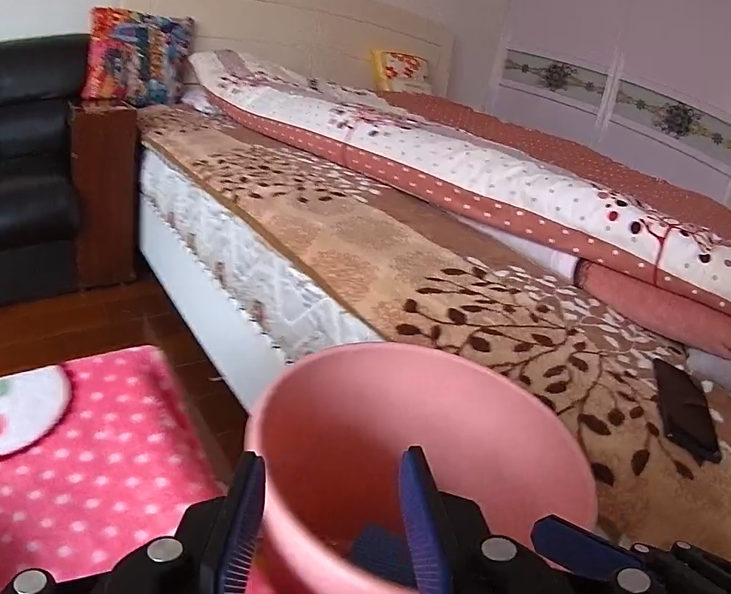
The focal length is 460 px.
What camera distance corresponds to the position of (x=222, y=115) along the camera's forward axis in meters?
1.344

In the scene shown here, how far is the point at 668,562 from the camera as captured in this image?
132 mm

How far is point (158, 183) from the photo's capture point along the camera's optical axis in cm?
107.4

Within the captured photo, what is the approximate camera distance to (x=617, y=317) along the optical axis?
1.776 ft

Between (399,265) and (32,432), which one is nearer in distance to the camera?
(32,432)

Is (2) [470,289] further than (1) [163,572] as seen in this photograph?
Yes

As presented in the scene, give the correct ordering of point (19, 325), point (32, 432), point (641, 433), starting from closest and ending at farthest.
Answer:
point (32, 432) < point (641, 433) < point (19, 325)

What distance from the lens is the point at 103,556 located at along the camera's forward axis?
0.179 m

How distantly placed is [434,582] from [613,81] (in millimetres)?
2872

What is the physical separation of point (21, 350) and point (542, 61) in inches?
119.26

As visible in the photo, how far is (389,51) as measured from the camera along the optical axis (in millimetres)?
2067

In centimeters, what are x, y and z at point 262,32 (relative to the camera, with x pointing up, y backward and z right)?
(113.0, -170.0, -41.0)

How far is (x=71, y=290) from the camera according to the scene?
115.6 centimetres

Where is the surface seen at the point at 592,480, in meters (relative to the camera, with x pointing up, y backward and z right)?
(-0.114, -0.257, 0.149)

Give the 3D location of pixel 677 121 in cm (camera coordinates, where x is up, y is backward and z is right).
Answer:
(98.1, -194.6, 168.2)

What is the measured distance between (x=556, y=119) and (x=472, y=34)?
724 mm

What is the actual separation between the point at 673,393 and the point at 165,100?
67.12 inches

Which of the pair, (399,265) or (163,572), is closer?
(163,572)

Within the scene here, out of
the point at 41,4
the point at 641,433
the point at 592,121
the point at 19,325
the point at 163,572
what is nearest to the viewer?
the point at 163,572

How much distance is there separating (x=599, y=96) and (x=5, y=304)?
9.681ft

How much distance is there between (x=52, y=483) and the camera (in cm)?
20.5

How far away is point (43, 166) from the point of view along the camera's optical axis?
1099mm

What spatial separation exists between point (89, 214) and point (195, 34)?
91.7cm
